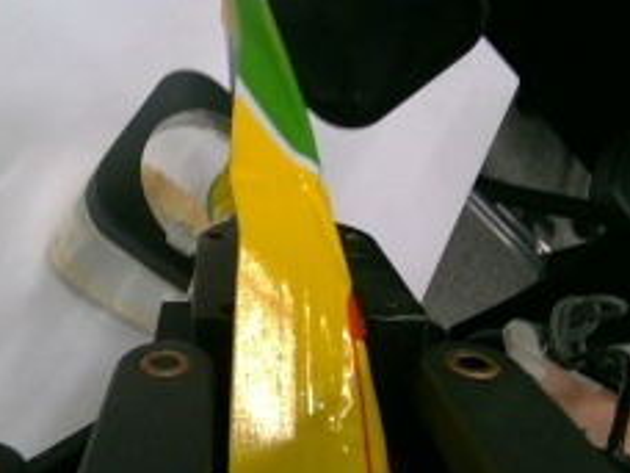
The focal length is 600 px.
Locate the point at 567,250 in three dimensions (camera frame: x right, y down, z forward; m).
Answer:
(0.624, 0.037, 1.617)

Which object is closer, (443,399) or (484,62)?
(443,399)

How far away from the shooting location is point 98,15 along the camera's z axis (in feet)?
0.976

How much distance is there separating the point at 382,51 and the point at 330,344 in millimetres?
157

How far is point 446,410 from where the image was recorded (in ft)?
0.229

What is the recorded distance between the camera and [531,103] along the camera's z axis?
1.596 m

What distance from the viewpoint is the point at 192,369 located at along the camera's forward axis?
0.242 feet

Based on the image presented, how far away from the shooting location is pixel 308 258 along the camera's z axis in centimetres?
8.4

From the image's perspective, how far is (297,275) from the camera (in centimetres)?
8.2

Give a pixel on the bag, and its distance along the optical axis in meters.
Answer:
(299,347), 0.076 meters

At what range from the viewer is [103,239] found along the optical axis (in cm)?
19.8

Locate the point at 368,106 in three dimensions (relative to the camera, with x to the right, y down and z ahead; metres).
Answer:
(0.019, -0.048, 0.230)

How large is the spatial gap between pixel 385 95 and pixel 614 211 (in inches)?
9.36

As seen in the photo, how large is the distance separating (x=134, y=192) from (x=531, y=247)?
149.7 centimetres

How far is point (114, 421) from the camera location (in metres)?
0.063

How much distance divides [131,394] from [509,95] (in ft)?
1.517

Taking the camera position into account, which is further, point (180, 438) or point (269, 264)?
point (269, 264)

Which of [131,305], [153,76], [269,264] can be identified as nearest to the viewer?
[269,264]
